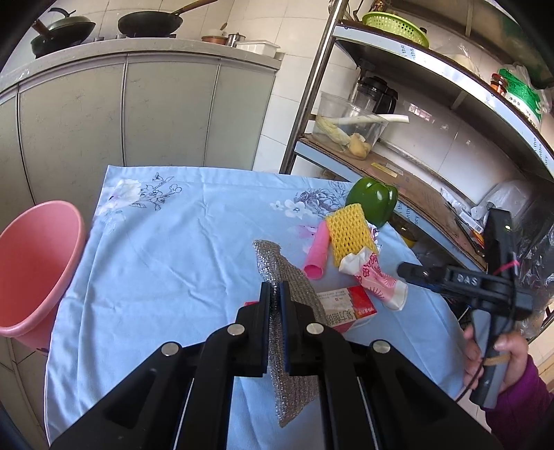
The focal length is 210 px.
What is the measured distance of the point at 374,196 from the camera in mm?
328

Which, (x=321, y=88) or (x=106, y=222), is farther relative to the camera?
(x=321, y=88)

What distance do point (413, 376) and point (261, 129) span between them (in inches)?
49.55

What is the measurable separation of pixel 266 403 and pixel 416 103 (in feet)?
3.241

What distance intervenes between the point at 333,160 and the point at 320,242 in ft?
1.189

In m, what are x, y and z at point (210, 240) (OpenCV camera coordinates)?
(-0.078, 0.007, 0.250)

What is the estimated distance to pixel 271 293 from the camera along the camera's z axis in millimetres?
117

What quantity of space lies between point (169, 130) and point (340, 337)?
2.920 feet

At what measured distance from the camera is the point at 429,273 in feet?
0.610

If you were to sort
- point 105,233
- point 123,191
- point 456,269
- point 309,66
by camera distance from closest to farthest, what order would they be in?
point 456,269
point 105,233
point 123,191
point 309,66

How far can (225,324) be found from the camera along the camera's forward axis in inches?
7.06

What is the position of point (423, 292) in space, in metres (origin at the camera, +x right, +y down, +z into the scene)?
(0.237, 0.091, 0.274)

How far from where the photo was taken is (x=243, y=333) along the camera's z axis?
0.076m

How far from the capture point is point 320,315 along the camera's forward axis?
0.145 metres

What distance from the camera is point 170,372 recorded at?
0.175 ft

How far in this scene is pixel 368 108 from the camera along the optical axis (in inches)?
24.20

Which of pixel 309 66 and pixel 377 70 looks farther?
pixel 309 66

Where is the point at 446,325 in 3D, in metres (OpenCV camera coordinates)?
(0.265, 0.139, 0.229)

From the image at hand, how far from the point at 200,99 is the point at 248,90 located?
27.0 cm

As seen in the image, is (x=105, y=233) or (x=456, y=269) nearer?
(x=456, y=269)

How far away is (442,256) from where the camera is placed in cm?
68.5

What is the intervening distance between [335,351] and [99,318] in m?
0.199

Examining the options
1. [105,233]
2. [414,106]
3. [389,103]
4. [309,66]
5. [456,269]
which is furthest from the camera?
[309,66]
